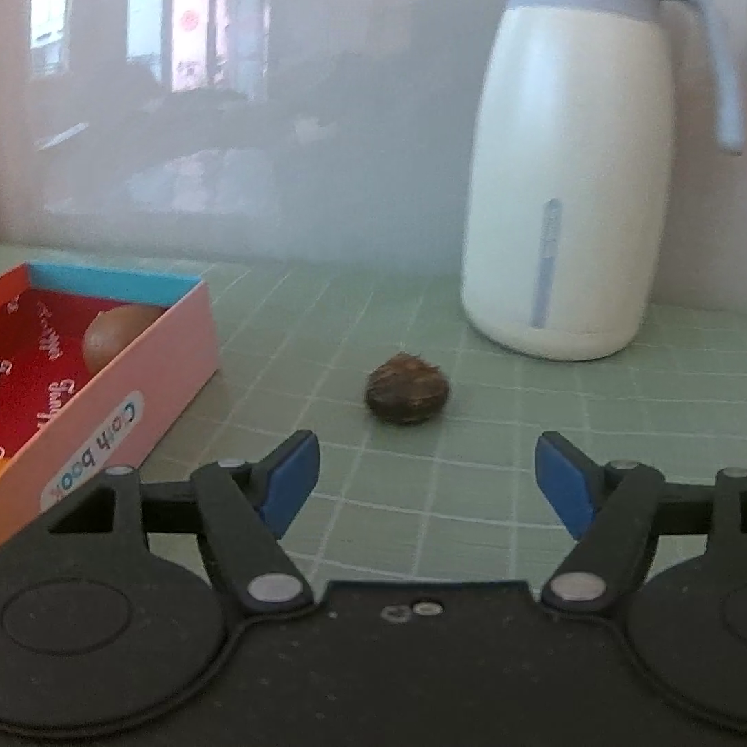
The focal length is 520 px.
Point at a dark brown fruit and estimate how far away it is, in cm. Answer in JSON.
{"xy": [408, 397], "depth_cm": 24.9}
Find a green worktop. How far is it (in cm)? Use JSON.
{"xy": [717, 403], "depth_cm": 28.0}
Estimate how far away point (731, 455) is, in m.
0.237
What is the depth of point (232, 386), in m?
0.280
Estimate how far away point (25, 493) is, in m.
0.132
